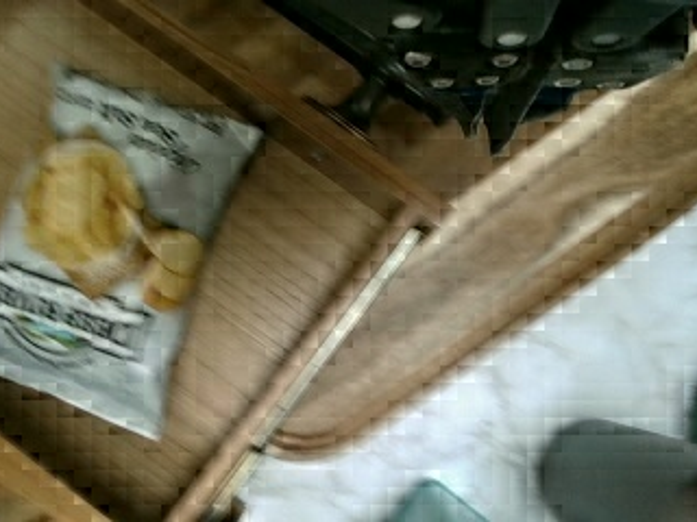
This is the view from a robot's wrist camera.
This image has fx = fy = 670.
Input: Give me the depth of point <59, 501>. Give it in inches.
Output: 11.8 in
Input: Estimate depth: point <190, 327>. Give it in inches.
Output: 15.6 in
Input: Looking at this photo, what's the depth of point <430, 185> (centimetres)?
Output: 41.5 cm
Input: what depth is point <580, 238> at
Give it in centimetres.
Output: 41.5 cm
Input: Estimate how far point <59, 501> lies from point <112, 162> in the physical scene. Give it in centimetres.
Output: 16.9 cm
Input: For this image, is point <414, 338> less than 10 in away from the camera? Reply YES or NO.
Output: NO
